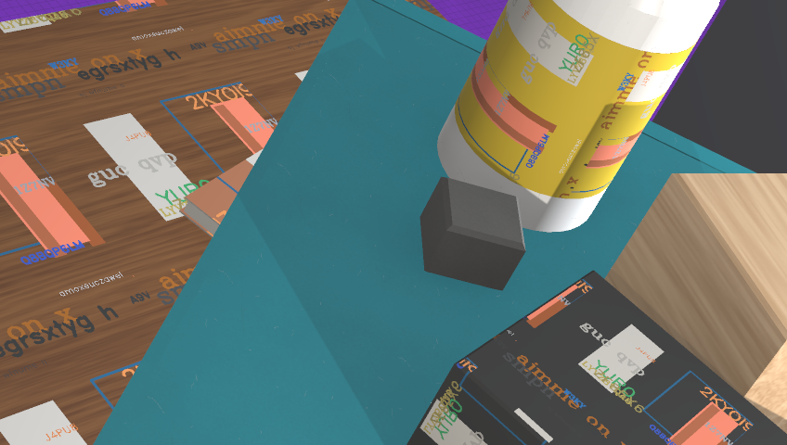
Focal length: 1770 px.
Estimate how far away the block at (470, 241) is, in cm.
54.0
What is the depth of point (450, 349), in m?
0.510
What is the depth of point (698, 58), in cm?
227.8
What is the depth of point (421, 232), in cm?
54.1
